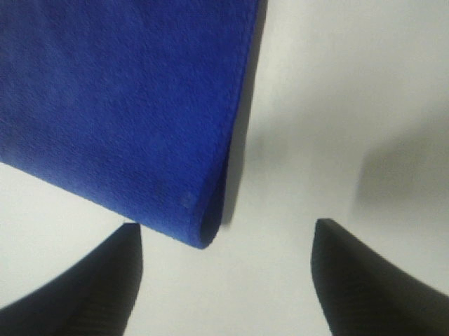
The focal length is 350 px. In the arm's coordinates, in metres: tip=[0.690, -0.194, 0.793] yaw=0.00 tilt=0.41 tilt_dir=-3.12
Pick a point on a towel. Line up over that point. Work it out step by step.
Towel: pixel (127, 105)
Going straight down, the gripper lands at: (265, 188)
Gap right in the picture ~ -0.073 m
Gap up in the picture ~ 0.032 m
Picture right, in the arm's axes = (cos(yaw), sin(yaw)) = (cos(0.00), sin(0.00)) = (1.000, 0.000)
Picture up, in the arm's axes = (-sin(yaw), cos(yaw)) = (0.000, 1.000)
Move = gap right * picture right + gap up * picture up = -0.073 * (1.000, 0.000) + 0.032 * (0.000, 1.000) = (-0.073, 0.032) m
Target = tip + move = (0.690, -0.194) + (-0.073, 0.032) = (0.617, -0.162) m
Distance to move = sqrt((-0.073)**2 + 0.032**2) = 0.080 m
Already lined up (within 0.02 m)? 0.080 >= 0.02, so no
